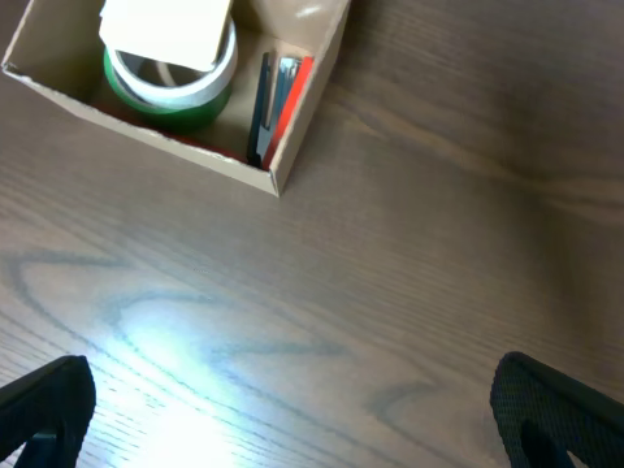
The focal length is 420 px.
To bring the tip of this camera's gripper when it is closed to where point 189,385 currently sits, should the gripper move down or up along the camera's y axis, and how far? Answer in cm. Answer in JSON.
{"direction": "down", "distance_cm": 9.2}

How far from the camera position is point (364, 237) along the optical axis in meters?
0.360

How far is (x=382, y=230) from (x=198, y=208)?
0.158 metres

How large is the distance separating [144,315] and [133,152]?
139 millimetres

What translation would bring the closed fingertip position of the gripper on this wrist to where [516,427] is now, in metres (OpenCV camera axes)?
(0.047, 0.005, -0.007)

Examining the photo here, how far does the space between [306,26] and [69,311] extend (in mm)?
305

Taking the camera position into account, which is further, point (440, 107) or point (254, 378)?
point (440, 107)

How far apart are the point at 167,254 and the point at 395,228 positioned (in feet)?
0.639

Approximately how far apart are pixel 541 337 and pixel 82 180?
0.411 m

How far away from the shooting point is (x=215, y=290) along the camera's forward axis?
0.351 metres

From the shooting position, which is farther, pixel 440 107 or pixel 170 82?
pixel 440 107

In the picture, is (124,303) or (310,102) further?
(124,303)

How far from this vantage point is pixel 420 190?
0.365 metres

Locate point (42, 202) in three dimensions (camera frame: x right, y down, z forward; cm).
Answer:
(-23.2, -2.7, 34.8)

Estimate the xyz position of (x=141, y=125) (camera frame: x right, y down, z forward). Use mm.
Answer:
(-149, -94, 358)

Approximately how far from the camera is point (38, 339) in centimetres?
34.1

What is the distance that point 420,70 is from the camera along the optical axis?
0.372 metres

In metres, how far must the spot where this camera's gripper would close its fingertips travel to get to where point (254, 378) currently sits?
0.271

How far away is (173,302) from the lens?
0.349 meters

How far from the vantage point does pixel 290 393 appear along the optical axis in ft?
1.145

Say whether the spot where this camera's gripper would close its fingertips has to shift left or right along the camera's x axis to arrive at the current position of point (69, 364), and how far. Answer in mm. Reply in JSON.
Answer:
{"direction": "left", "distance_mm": 46}

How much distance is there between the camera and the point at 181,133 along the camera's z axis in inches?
13.98

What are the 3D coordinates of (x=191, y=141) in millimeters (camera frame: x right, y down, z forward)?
(-104, -80, 358)

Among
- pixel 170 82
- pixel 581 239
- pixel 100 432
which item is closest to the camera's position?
pixel 170 82

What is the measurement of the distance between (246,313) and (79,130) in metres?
0.214

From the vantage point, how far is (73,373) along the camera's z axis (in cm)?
8.7

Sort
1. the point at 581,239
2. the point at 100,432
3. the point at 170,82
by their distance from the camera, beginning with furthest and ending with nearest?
1. the point at 581,239
2. the point at 100,432
3. the point at 170,82
